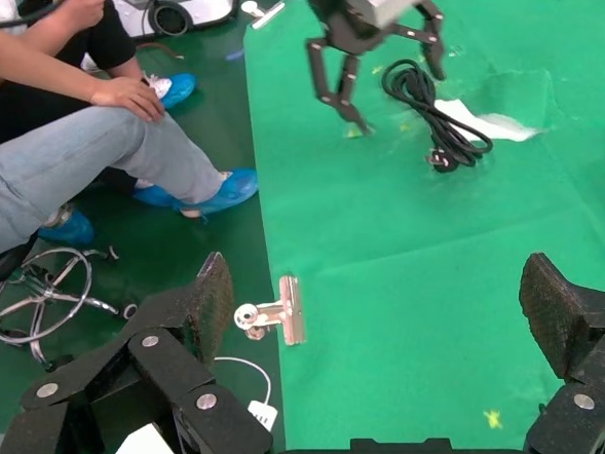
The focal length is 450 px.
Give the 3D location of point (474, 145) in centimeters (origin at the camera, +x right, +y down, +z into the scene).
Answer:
(20.4, -9.7, 51.6)

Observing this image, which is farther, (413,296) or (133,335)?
(413,296)

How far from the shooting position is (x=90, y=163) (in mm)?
1015

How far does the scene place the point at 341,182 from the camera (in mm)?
533

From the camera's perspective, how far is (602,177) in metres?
0.456

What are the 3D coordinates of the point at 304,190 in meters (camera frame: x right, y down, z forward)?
(0.004, -0.043, 0.539)

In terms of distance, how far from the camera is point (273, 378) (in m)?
1.197

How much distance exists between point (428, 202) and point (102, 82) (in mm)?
836

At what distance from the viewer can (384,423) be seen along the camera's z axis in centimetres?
37.2

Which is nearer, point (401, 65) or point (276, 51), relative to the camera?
point (401, 65)

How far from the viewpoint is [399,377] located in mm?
390

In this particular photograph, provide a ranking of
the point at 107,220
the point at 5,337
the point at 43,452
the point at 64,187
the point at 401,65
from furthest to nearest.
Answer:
the point at 107,220, the point at 5,337, the point at 64,187, the point at 401,65, the point at 43,452

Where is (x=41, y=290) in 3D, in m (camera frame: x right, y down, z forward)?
(-0.782, 0.192, 1.420)

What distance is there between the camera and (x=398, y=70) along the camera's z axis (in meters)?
0.621

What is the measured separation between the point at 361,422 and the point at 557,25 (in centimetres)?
59.6

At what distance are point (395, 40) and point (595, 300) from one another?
24.87 inches

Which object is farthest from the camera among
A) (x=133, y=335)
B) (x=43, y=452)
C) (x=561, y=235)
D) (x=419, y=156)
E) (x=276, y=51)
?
(x=276, y=51)

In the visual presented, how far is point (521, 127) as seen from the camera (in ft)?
1.677

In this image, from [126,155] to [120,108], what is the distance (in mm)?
128

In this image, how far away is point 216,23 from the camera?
221.3 cm

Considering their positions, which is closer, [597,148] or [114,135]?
[597,148]

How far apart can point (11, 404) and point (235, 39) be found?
5.518ft

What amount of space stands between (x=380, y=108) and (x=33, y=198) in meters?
0.746
